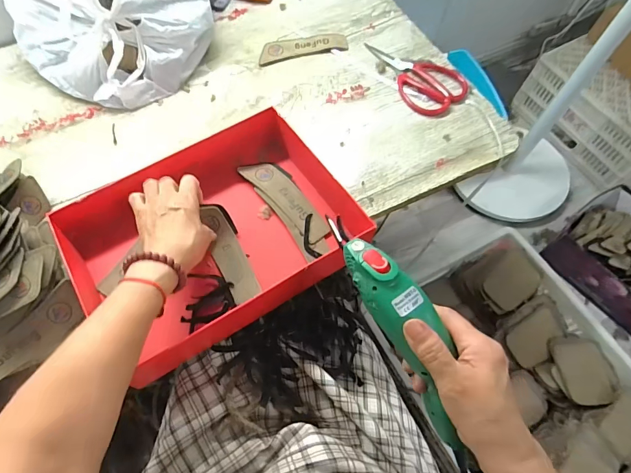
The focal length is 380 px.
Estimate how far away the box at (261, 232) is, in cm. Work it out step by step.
Edge pixels: (84, 313), (326, 167)
Physical span ~ 36.0 cm
Span in pixels = sqrt((326 - 84)**2 + (313 - 167)**2) = 283 px
Depth = focal length * physical span / span in pixels = 380 * 36.0 / 283 = 48.3 cm
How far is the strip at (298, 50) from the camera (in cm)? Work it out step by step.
Edge pixels: (259, 57), (346, 39)
Physical span ~ 15.4 cm
Span in pixels = sqrt((346 - 259)**2 + (57 - 39)**2) = 89 px
Depth = focal length * physical span / span in pixels = 380 * 15.4 / 89 = 65.8 cm
